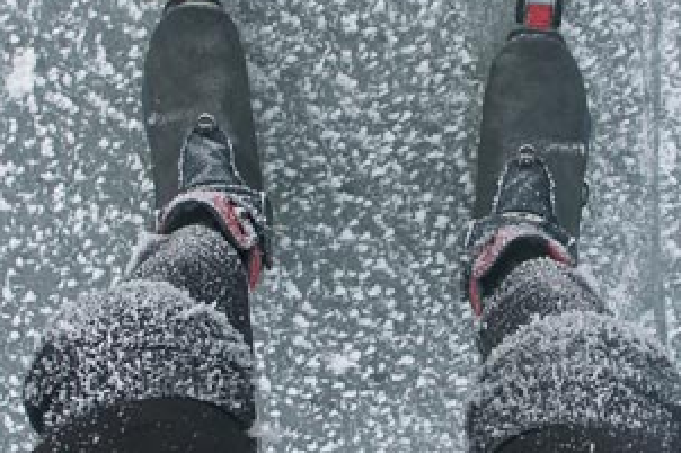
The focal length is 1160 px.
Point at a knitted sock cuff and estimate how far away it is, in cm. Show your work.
Position in the image: (138, 354)
Edge pixels: (32, 363), (249, 348)
Size in the image = sqrt((249 - 32)**2 + (363 - 348)**2) = 218 px
True size ~ 15.0 cm
Distance from the camera = focal length * true size / size in the image = 1160 * 15.0 / 218 = 79.8 cm
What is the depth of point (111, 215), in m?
1.05
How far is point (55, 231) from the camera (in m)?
1.05
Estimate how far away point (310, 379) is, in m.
1.07
